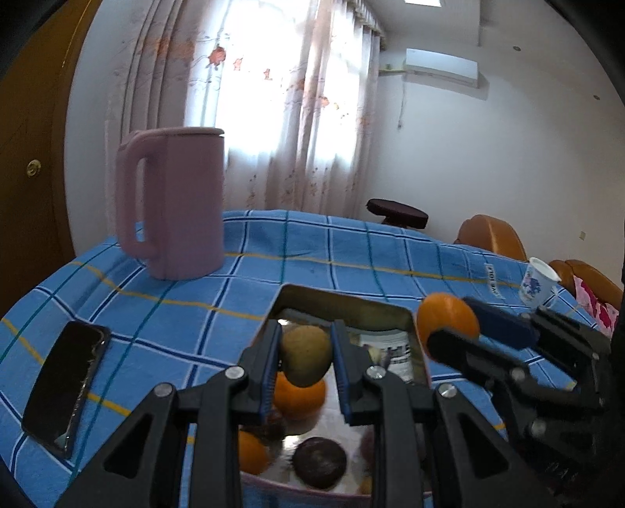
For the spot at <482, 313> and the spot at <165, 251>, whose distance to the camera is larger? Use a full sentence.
For the spot at <482, 313> versus the spot at <165, 251>, the deeper object is the spot at <165, 251>.
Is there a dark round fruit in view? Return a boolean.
True
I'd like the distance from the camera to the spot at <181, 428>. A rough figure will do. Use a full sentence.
From the lens, the spot at <181, 428> is about 6 cm away.
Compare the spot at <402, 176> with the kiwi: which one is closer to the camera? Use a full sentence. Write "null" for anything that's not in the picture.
Weighing the spot at <402, 176> against the kiwi for camera distance, the nearer is the kiwi.
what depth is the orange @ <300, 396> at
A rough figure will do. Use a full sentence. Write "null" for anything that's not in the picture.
The distance from the camera to the orange @ <300, 396> is 15 cm.
